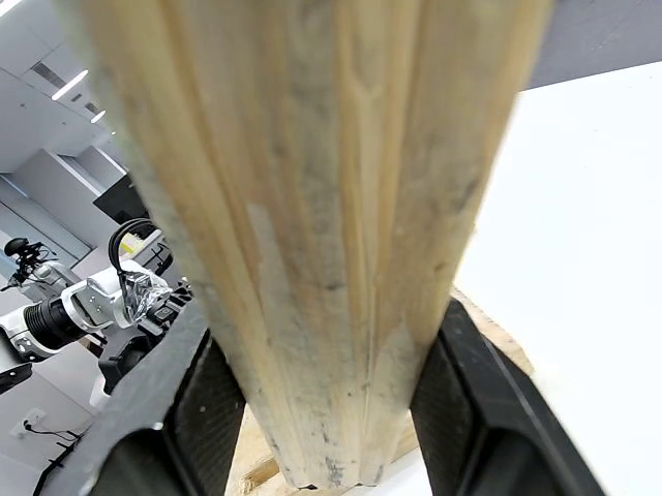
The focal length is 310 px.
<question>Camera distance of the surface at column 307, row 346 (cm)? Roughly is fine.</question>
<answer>I'd say 6 cm.</answer>
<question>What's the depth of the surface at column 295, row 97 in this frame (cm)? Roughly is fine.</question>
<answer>Close to 4 cm.</answer>
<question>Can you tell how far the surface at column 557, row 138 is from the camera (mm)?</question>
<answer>323 mm from the camera.</answer>
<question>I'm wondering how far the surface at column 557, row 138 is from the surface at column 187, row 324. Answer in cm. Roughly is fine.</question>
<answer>approx 39 cm</answer>
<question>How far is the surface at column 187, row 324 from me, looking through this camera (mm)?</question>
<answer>The surface at column 187, row 324 sits about 68 mm away.</answer>
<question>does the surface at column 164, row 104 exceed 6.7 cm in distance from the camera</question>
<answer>No</answer>
